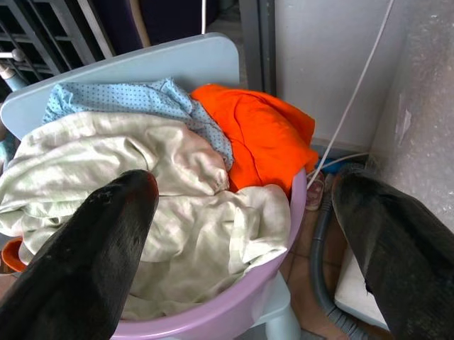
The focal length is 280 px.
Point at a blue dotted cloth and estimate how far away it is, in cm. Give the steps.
Position in the image: (121, 99)
Edge pixels: (53, 87), (219, 129)
Size in pixels = √((219 - 53)² + (129 - 87)²) = 171 px
Physical size ≈ 23.0 cm
Distance = focal length × physical size / size in pixels = 280 × 23.0 / 171 = 37.7 cm
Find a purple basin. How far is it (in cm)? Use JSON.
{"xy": [234, 312], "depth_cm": 24.2}
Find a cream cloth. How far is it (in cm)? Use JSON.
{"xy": [170, 159], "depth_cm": 34.8}
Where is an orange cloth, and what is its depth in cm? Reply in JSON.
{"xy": [262, 135], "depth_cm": 36.0}
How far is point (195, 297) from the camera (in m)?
0.275
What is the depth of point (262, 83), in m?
0.889
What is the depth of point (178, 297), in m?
0.283
